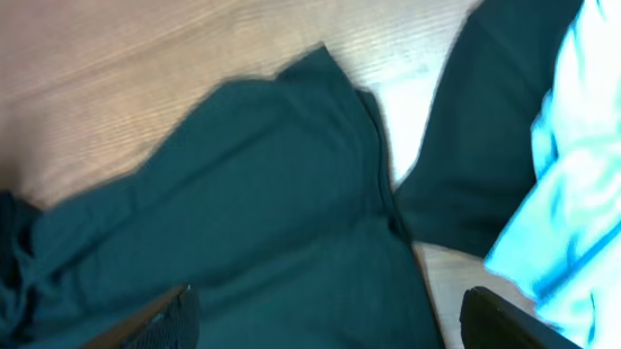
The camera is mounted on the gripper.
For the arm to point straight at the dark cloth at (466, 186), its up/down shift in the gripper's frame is 4.8 cm down.
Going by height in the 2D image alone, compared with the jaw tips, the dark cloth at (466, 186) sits higher.
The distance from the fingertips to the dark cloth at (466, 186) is 19.8 cm.
